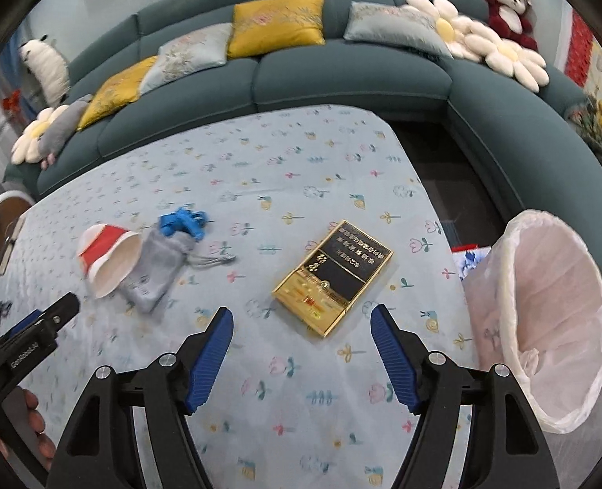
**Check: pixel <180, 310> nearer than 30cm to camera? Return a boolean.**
true

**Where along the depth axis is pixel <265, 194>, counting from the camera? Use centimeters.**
26.1cm

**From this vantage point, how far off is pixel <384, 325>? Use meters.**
0.094m

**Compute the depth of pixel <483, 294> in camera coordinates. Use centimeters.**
18.5cm

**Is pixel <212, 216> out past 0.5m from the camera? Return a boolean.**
false

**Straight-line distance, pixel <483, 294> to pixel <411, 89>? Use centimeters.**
74.1cm

